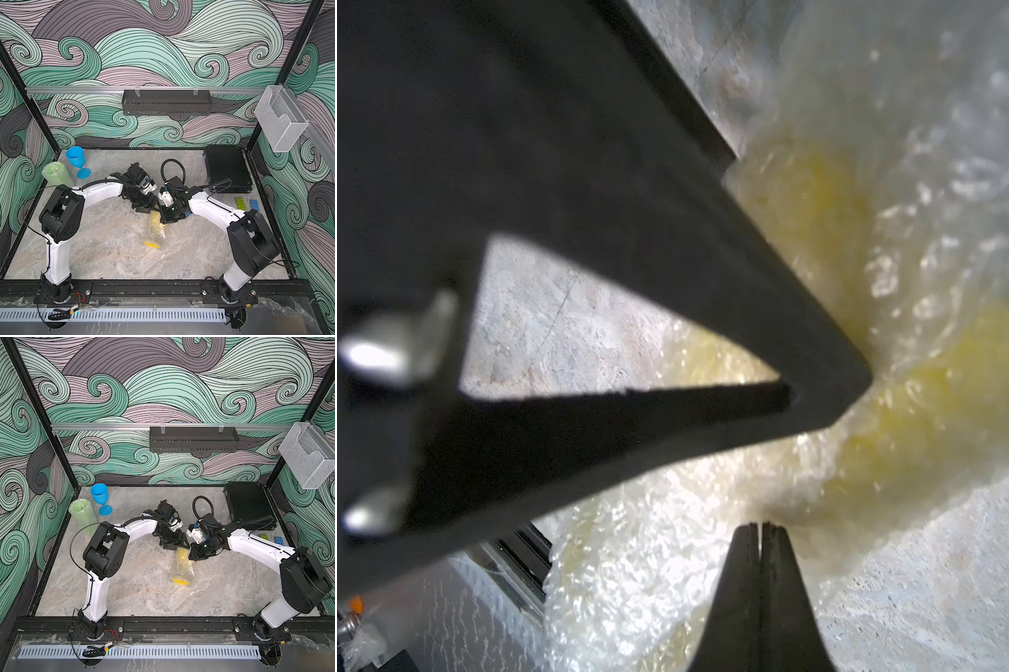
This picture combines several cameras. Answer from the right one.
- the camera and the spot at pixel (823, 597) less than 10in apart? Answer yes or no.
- yes
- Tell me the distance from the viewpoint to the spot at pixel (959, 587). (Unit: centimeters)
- approximately 12.8cm
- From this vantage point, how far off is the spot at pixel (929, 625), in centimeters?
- approximately 13.9cm
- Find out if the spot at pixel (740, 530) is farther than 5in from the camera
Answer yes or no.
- no
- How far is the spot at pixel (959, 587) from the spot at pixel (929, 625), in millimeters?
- approximately 24mm
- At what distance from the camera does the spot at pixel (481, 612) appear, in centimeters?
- approximately 40.1cm
